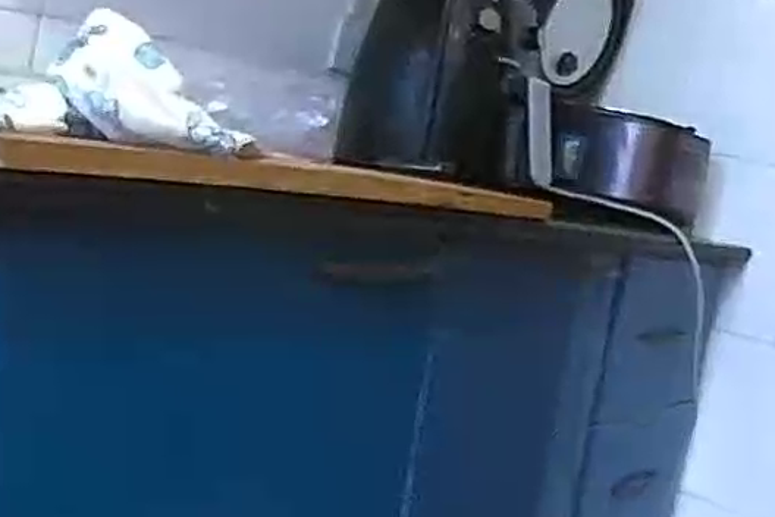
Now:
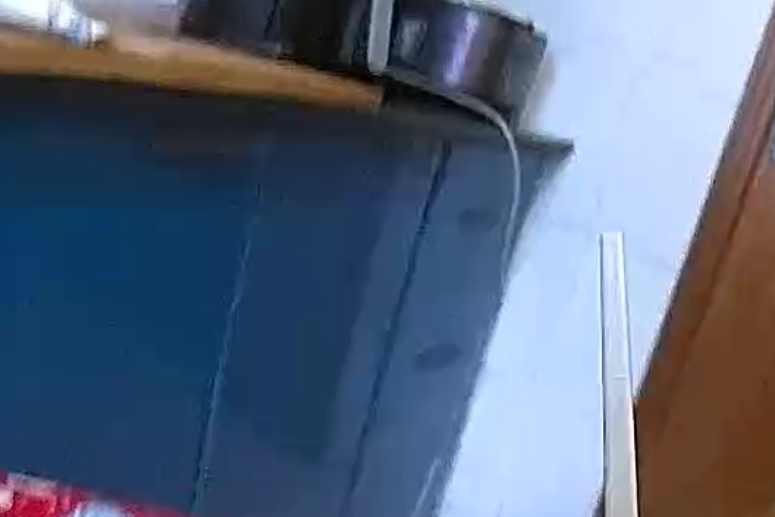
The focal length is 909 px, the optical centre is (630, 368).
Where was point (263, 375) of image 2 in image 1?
[452, 506]
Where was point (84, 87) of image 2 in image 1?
[228, 196]
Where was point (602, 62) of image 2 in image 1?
[773, 166]
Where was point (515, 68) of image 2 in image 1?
[682, 173]
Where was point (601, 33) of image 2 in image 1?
[765, 134]
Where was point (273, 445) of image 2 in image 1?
out of view
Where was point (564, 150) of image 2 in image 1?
[742, 257]
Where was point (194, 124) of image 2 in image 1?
[356, 241]
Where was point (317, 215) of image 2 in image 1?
[496, 335]
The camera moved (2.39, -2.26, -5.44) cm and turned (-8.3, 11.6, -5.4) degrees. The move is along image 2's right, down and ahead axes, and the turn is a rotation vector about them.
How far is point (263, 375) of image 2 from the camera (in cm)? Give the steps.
In image 1: (452, 506)
Lens distortion: too large to triangulate
Estimated depth ≈ 97.5 cm
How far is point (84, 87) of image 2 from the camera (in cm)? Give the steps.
In image 1: (228, 196)
Lens distortion: too large to triangulate
Estimated depth ≈ 56.1 cm
